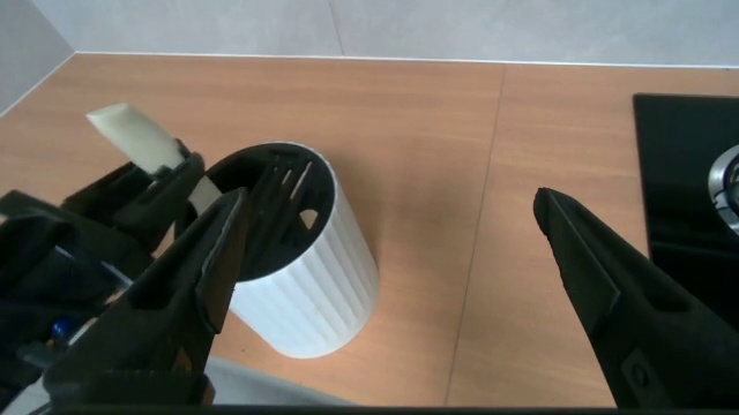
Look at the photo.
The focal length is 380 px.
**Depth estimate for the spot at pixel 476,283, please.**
17.9 in

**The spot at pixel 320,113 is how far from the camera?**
28.2 in

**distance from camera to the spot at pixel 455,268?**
18.6 in

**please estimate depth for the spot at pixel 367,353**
17.0 in

